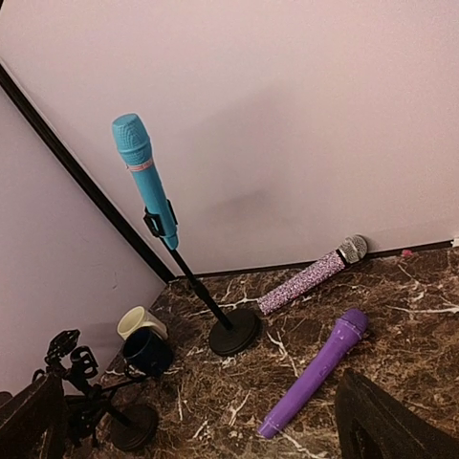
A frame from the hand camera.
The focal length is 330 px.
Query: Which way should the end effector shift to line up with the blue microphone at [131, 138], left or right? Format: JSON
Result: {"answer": "left"}
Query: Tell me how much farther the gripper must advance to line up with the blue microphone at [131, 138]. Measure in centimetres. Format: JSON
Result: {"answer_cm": 34.1}
